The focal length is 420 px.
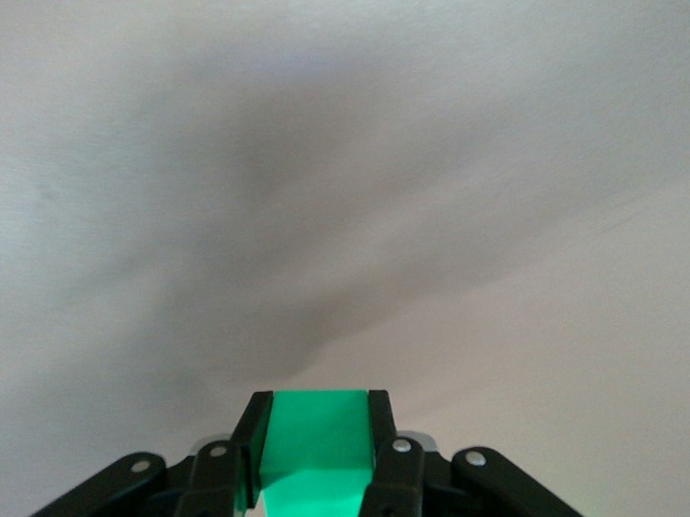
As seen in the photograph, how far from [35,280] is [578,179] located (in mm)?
286

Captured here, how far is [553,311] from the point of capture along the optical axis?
0.245 m

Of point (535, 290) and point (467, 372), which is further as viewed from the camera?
point (467, 372)

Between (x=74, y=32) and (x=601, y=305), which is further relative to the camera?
(x=601, y=305)

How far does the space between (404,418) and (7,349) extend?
24.8 cm

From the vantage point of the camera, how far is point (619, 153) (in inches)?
7.88

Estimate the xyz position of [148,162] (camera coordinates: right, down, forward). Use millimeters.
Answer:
(-93, -46, 193)

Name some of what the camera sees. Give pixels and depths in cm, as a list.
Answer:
- green cube (316, 445): 13.4 cm

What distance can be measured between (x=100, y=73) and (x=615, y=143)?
23.4cm

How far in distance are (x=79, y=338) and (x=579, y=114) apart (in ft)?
0.951

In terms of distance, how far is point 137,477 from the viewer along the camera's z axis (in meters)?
0.102

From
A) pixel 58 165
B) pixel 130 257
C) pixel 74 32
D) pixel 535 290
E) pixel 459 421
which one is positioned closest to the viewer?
pixel 74 32

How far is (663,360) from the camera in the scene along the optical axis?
26.7 centimetres

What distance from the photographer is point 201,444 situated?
284 mm

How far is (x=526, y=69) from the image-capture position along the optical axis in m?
0.180

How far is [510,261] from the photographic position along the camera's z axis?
0.227 metres

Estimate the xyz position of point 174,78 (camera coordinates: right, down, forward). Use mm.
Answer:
(-74, -77, 176)

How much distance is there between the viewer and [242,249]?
8.53 inches
